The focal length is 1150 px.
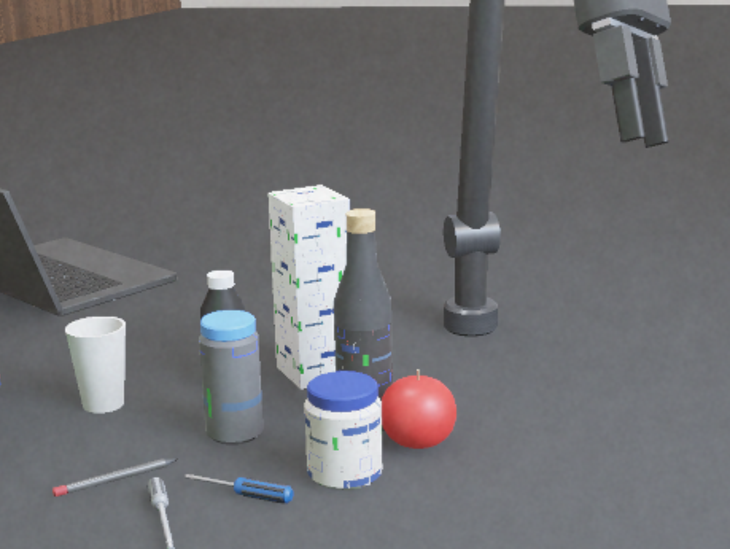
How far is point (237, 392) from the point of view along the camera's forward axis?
1166 mm

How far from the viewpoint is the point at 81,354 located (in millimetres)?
1240

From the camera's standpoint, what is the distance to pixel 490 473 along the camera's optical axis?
3.691ft

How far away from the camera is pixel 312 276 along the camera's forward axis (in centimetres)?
128.8

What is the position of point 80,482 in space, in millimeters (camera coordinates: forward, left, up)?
(1095, 275, -202)

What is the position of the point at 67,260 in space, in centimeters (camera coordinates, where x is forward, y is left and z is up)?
(178.8, 46.8, 2.3)

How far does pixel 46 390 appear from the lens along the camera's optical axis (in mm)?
1330

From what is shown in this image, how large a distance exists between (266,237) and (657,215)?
2.160 ft

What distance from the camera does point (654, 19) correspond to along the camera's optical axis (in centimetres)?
100.2

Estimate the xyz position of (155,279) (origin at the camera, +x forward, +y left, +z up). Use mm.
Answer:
(1686, 310, -7)

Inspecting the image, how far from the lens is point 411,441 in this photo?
3.773ft

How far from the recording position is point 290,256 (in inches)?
50.64

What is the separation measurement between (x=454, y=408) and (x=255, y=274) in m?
0.641

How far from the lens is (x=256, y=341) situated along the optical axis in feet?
3.846
